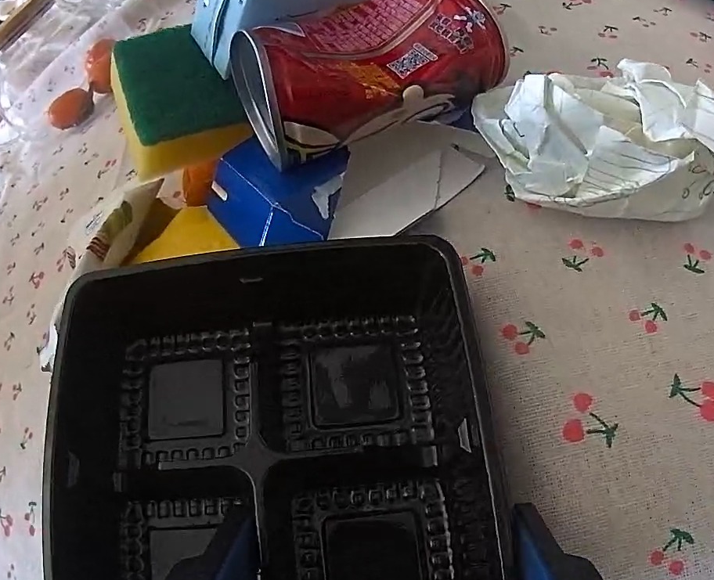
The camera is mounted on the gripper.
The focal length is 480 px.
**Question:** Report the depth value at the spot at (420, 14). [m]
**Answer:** 0.142 meters.

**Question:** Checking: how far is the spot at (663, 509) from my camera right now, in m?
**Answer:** 0.095 meters.

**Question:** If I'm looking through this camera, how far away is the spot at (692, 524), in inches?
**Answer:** 3.5 inches.

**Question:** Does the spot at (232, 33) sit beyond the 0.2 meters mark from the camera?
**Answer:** No.

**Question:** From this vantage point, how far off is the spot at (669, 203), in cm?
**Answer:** 12.3 centimeters.

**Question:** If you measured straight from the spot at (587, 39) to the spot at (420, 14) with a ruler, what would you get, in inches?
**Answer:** 4.4 inches.

